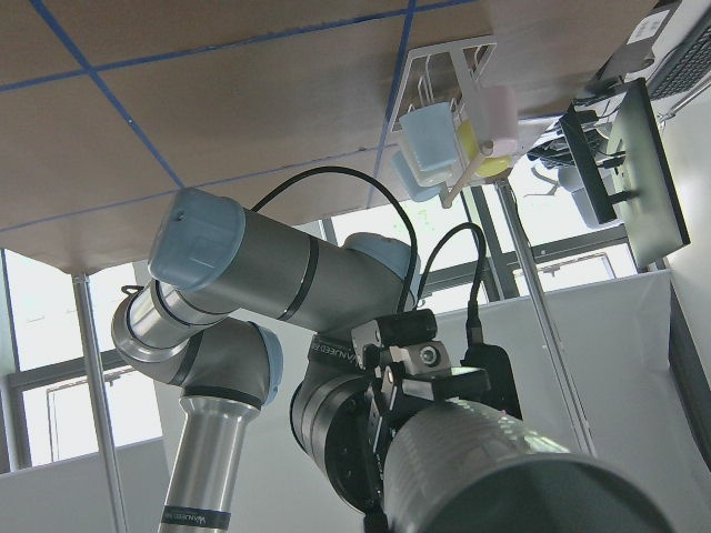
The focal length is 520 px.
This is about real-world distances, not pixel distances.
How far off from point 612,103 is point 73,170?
1261 millimetres

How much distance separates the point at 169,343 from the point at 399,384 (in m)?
0.37

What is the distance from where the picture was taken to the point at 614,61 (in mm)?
1007

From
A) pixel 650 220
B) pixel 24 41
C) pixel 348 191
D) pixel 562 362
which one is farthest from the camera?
pixel 562 362

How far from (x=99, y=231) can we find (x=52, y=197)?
211mm

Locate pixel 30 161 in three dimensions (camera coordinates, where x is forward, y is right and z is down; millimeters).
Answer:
(762, -482, -160)

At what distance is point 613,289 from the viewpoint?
2.76m

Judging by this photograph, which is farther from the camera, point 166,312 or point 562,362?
point 562,362

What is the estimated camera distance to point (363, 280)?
41.3 centimetres

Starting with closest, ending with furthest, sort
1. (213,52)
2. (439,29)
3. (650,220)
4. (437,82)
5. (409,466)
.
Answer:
(409,466) → (213,52) → (439,29) → (437,82) → (650,220)

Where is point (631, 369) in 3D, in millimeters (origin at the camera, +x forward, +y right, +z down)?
(2711, 1447, 525)

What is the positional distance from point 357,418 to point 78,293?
1.25m

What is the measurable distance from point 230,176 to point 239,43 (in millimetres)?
386

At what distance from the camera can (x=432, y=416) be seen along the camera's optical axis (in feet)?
0.56

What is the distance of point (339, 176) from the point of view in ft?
3.70

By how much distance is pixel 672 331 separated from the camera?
2.73 meters

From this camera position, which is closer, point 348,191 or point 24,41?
point 24,41

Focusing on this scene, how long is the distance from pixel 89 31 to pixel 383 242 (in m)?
0.40

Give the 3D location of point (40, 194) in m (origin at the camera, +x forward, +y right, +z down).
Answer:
(0.869, -0.532, -0.126)

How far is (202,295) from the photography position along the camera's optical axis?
39.2cm

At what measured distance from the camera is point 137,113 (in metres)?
0.71

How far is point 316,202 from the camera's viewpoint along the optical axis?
1261 mm

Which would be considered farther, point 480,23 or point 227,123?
point 227,123
